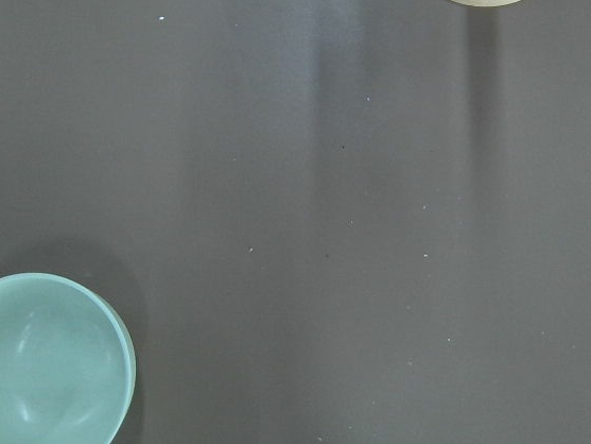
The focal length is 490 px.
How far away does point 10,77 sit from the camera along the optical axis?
1.320 feet

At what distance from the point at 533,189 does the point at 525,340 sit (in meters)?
0.115

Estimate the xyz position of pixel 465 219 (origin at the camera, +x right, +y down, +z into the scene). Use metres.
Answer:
(0.131, -0.002, 0.376)

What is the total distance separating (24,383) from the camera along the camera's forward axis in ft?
1.189

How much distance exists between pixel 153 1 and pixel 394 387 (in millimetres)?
362

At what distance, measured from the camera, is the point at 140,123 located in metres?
0.394

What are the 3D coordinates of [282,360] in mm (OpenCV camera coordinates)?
(-9, 104, 368)

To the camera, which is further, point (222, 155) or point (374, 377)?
point (222, 155)

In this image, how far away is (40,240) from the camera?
0.385 metres

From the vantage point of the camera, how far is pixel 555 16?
39.2cm

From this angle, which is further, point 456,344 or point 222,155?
point 222,155

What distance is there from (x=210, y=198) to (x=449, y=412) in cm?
24.1

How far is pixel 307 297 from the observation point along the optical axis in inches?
14.68

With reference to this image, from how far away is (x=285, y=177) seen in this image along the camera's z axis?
385 mm

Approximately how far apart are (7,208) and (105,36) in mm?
159

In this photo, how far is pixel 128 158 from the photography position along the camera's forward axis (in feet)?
1.281

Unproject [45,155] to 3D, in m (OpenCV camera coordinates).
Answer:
(-0.199, -0.053, 0.393)

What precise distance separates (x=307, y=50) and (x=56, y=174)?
0.730ft

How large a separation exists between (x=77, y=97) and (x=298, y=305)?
0.798 ft

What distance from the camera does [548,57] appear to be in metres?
0.388
